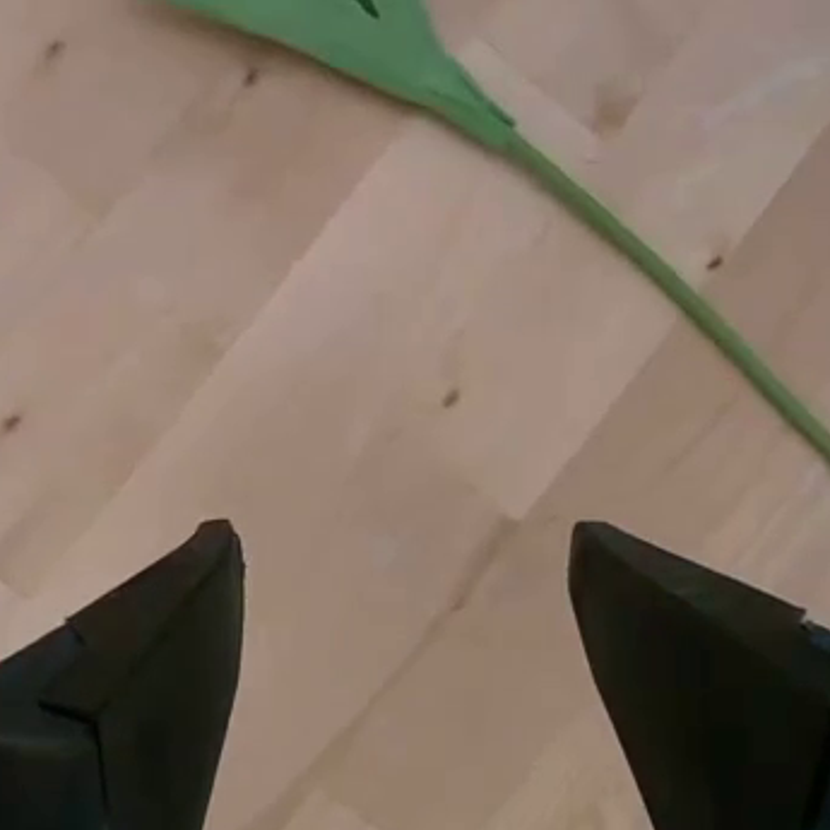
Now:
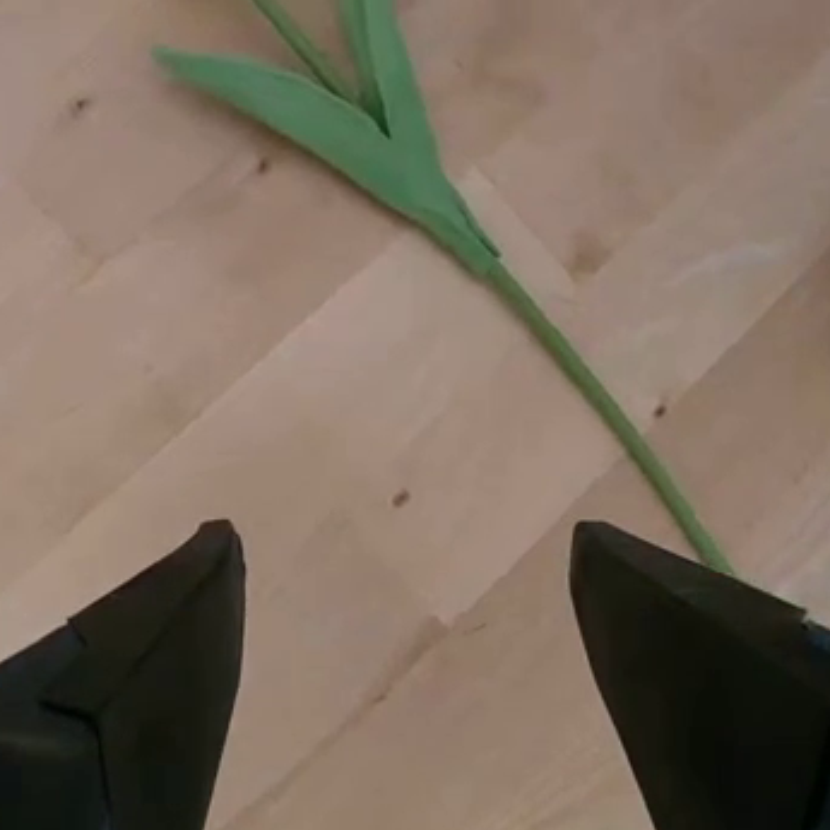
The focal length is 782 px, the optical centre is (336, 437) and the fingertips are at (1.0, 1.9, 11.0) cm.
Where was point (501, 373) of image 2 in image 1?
[536, 250]
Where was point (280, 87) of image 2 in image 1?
out of view
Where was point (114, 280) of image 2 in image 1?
[120, 225]
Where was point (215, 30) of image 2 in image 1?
out of view
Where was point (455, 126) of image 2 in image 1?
out of view
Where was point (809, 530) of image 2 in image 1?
out of view
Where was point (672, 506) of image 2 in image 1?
[742, 363]
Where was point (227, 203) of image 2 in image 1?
[220, 123]
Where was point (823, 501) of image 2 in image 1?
out of view
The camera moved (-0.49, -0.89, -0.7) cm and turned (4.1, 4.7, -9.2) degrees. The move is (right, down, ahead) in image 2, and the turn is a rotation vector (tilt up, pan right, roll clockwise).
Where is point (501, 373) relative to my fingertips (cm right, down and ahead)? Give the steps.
Same point in image 1: (536, 250)
Lens distortion: small
Corrected for the turn = (536, 250) rotated by (-4.1, -4.7, 9.2) degrees = (489, 339)
Disparity in y = 339 − 373 = -34 px
Pixels from centre = 339 − 437 = -98 px
Depth = (focal length × move down − pixels from centre × move ahead) ÷ disparity = (782 × (-0.89) − (-98) × (-0.7)) ÷ (-34) = (-695.98 − 68.6) ÷ (-34) = -764.58 ÷ (-34) = 22.5 cm
Right of the camera = (x − centre x) × depth ÷ focal length = (501 − 336) × 22.5 ÷ 782 = 4.7 cm
Down from the camera = (y − centre y) × depth ÷ focal length = (373 − 437) × 22.5 ÷ 782 = -1.8 cm
From the fingertips = (right, down, depth) − fingertips = (4.7, -1.8, 22.5) − (1.0, 1.9, 11.0) = (3.7, -3.7, 11.5) cm
Between the fingers? no
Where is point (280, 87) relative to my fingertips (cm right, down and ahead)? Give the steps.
Same point in image 1: out of view, so can't triangulate
Depth by eye ≈ 20.9 cm
Right of the camera = (x − centre x) × depth ÷ focal length = (280 − 336) × 20.9 ÷ 782 = -1.5 cm
Down from the camera = (y − centre y) × depth ÷ focal length = (87 − 437) × 20.9 ÷ 782 = -9.4 cm
From the fingertips = (right, down, depth) − fingertips = (-1.5, -9.4, 20.9) − (1.0, 1.9, 11.0) = (-2.5, -11.3, 9.9) cm
Between the fingers? no
